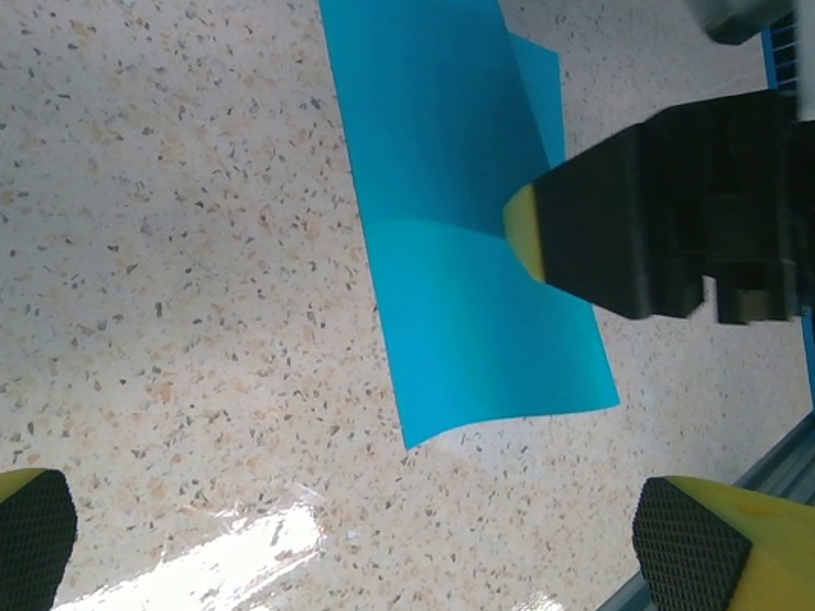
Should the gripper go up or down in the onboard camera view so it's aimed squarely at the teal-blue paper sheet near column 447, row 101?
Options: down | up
up

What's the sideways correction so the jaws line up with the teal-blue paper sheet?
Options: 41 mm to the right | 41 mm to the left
41 mm to the right

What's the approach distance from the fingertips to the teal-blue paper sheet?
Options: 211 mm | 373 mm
211 mm

